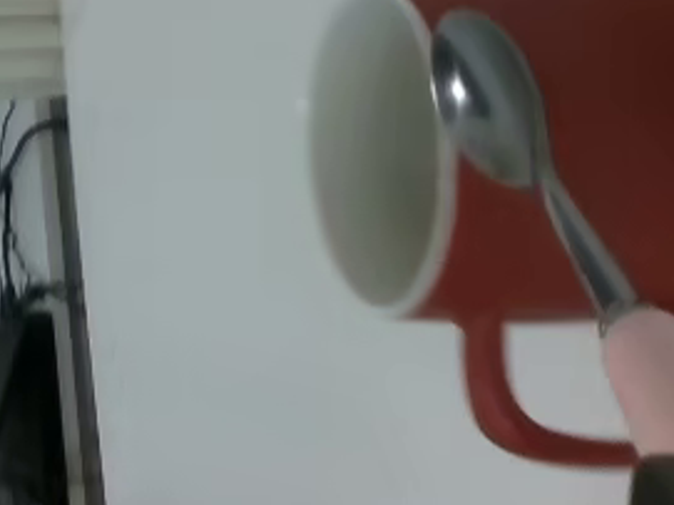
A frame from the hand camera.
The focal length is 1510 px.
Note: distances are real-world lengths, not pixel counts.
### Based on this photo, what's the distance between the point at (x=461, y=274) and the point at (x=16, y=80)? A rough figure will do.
about 721mm

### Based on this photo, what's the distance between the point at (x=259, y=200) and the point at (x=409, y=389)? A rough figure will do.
about 149mm

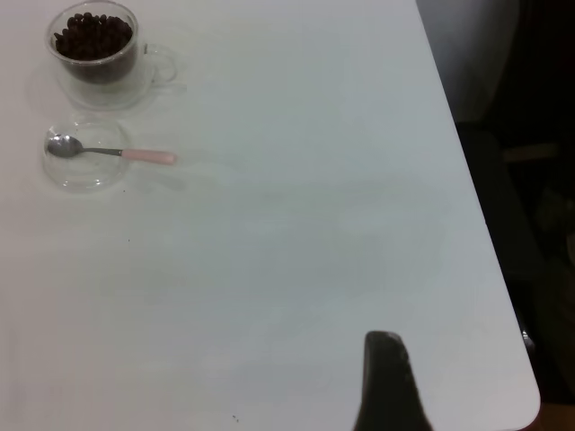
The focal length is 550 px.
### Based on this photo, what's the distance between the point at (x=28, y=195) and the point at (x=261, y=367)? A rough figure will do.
about 277mm

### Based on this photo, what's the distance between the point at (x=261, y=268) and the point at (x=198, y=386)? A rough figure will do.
about 117mm

